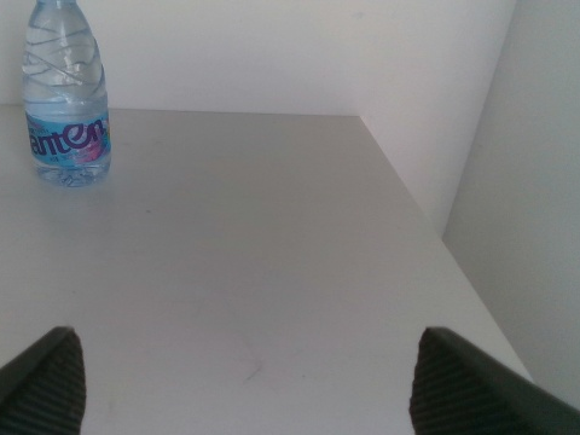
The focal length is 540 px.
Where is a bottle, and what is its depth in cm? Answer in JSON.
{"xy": [63, 74], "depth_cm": 42.7}
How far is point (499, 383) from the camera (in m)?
0.089
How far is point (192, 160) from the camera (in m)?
0.541
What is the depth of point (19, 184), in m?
0.481
